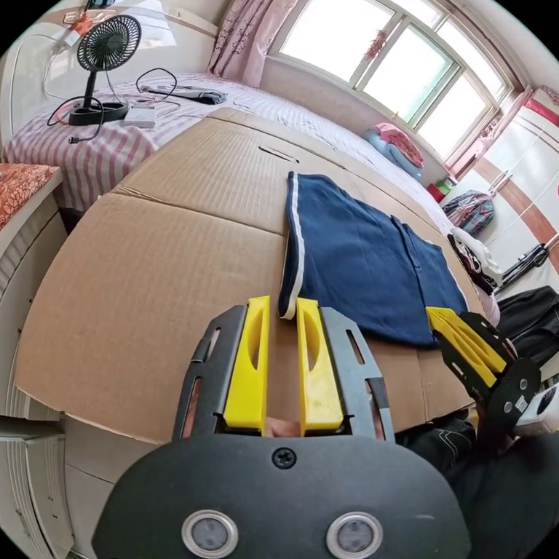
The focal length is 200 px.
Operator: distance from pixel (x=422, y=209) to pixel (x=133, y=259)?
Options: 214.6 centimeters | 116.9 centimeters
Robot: 214.6 centimeters
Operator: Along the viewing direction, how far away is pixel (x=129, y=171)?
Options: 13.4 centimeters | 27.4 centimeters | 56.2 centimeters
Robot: 56.2 centimeters
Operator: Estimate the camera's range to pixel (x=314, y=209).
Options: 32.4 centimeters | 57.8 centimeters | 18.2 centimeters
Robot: 57.8 centimeters
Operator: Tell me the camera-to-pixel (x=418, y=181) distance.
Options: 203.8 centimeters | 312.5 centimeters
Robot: 312.5 centimeters
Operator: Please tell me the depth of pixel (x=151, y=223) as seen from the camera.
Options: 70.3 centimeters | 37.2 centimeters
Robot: 37.2 centimeters
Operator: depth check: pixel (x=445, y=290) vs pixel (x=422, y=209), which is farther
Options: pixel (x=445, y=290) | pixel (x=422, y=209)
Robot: pixel (x=422, y=209)
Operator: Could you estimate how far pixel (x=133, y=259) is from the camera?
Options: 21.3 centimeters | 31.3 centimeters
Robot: 31.3 centimeters
